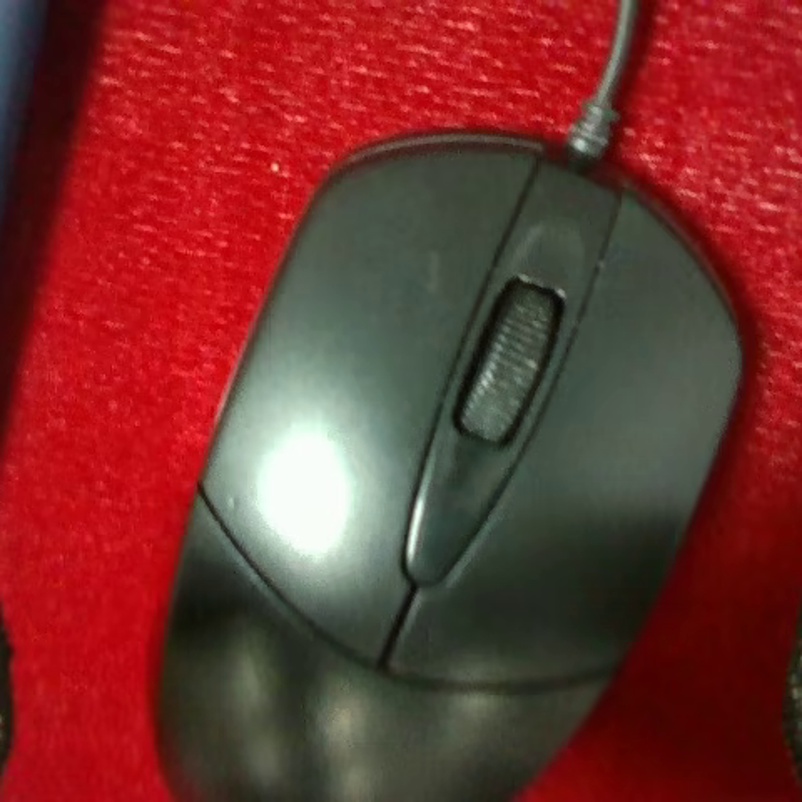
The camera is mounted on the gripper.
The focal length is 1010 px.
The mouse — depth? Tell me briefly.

About 0.115 metres from the camera.

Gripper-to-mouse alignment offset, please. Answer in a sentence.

Shift it 0.012 metres to the right and 0.030 metres up.

